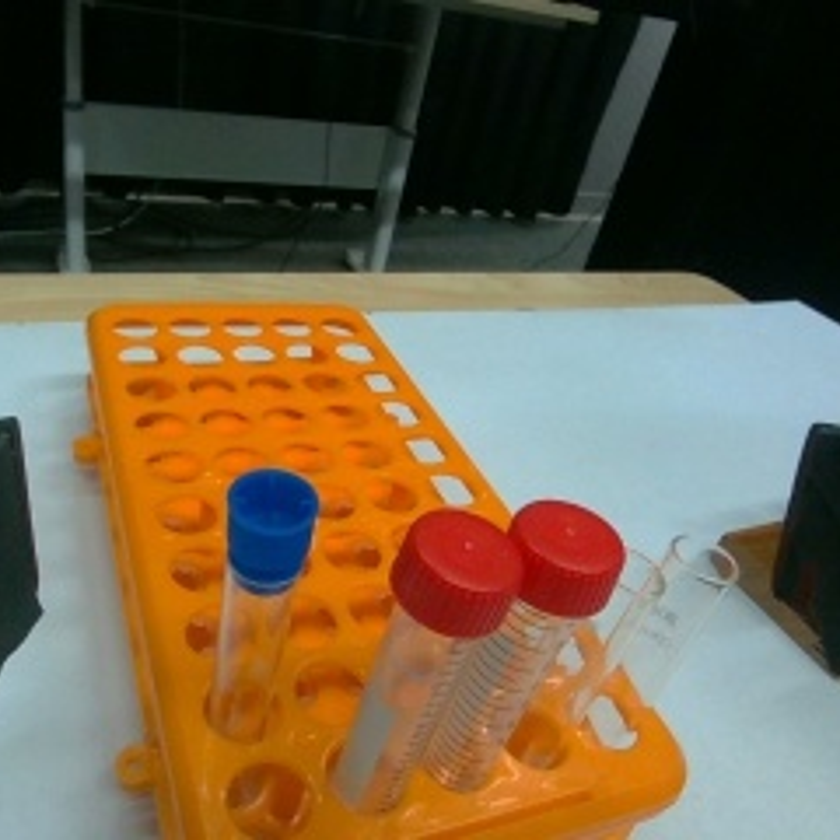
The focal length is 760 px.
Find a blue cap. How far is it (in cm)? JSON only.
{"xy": [274, 498], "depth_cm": 13.8}
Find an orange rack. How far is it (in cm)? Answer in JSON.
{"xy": [236, 390], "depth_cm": 28.8}
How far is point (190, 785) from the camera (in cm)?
16.0
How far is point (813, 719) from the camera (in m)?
0.268
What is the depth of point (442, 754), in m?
0.166
